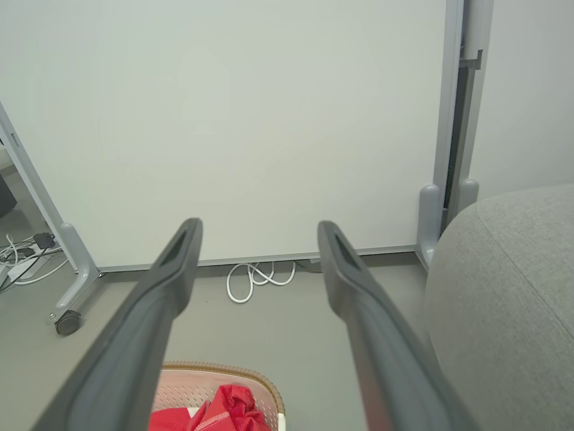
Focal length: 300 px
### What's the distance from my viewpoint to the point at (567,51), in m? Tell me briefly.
Depth: 0.532 metres.

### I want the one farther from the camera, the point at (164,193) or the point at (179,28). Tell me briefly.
the point at (164,193)

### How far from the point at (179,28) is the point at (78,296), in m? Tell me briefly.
roughly 0.739 metres

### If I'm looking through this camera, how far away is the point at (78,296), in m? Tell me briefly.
Roughly 0.769 metres from the viewpoint.

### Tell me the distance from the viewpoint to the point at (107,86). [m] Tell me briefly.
Its depth is about 0.584 metres.

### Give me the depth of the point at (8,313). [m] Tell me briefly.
0.827 metres from the camera.

